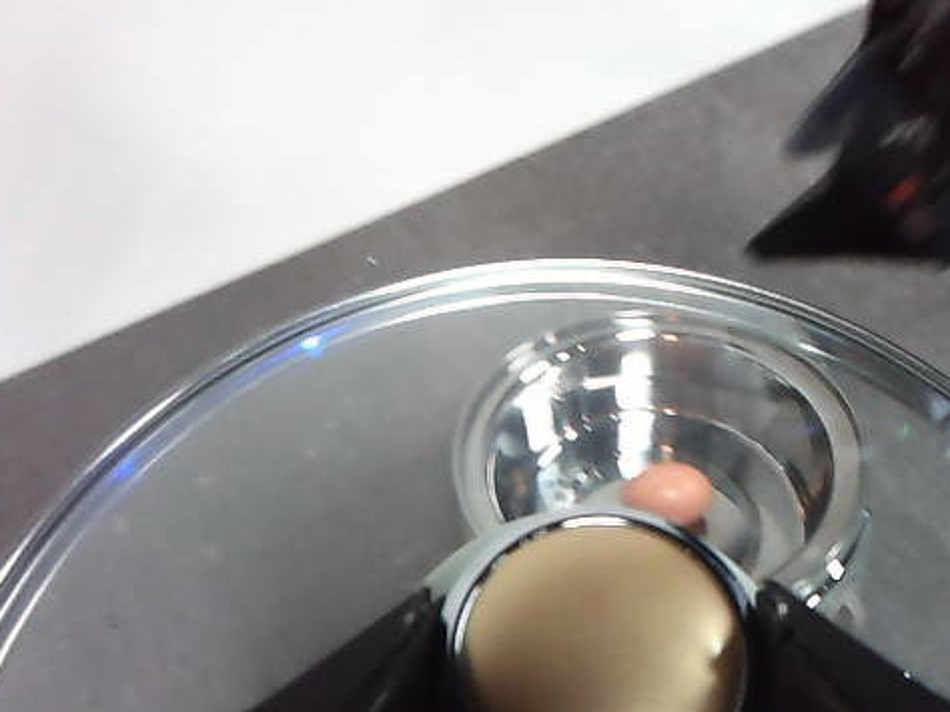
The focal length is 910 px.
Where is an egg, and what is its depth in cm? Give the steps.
Pixel: (670, 490)
Edges: (636, 476), (709, 504)
Span in the image = √((709 − 636)² + (504 − 476)²) = 78 px
Real span ≈ 4.7 cm
Distance = focal length × real span / span in the image = 910 × 4.7 / 78 = 54.8 cm
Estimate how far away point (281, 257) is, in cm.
85.5
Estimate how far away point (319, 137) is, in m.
0.80
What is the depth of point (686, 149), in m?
0.94
